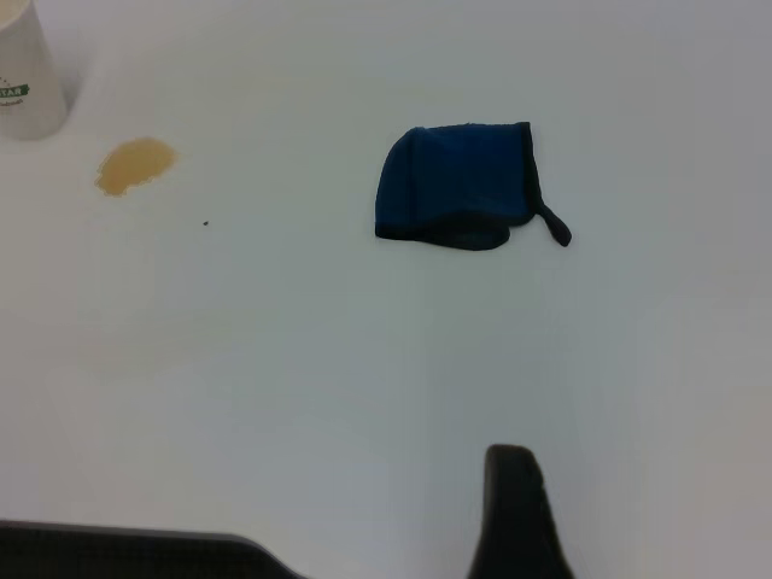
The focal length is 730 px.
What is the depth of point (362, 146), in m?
0.645
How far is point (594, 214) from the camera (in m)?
0.603
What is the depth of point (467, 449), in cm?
49.8
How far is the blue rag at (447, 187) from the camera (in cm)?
60.7
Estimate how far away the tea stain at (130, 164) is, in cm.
61.4
